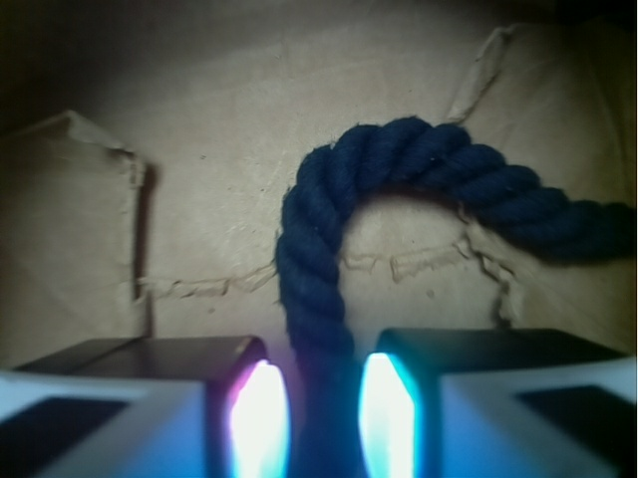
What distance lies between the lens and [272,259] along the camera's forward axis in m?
0.10

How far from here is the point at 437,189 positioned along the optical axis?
0.302 ft

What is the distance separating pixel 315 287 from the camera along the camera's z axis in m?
0.09

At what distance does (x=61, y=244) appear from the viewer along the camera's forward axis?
101 mm

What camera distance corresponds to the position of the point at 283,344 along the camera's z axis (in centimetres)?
9.8

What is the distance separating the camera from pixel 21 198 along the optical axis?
0.337 ft

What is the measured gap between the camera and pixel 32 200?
102mm

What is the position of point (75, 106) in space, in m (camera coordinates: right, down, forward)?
(-0.078, -0.047, 0.106)

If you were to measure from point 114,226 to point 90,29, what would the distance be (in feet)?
0.21

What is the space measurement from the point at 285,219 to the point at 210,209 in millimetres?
26

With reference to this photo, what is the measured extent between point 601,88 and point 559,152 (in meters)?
0.03

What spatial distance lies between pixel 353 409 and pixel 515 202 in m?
0.07

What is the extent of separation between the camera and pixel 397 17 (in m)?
0.10

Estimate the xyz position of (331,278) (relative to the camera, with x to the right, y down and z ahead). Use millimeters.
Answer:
(8, 9, 90)

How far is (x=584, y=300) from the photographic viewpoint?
0.09 meters

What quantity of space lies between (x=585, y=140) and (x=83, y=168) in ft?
0.52

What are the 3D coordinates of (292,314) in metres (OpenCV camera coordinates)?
(-0.003, 0.020, 0.091)

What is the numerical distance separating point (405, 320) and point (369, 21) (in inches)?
3.72
